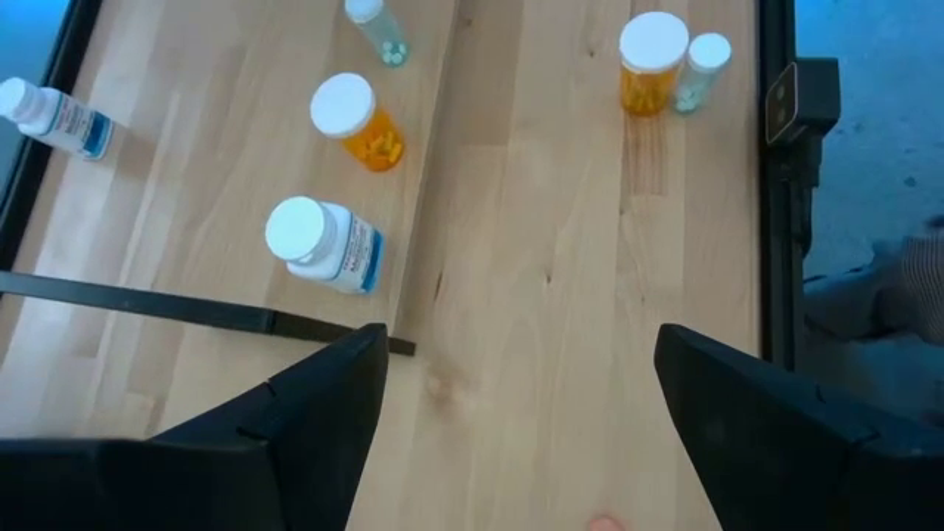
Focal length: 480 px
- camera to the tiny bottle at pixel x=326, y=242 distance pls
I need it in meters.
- 0.283 m
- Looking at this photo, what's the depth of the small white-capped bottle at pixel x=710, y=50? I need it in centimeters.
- 31.6 cm
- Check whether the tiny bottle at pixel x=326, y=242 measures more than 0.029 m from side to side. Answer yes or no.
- yes
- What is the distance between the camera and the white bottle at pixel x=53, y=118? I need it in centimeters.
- 46.3 cm
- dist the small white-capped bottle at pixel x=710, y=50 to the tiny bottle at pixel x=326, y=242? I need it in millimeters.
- 280 mm
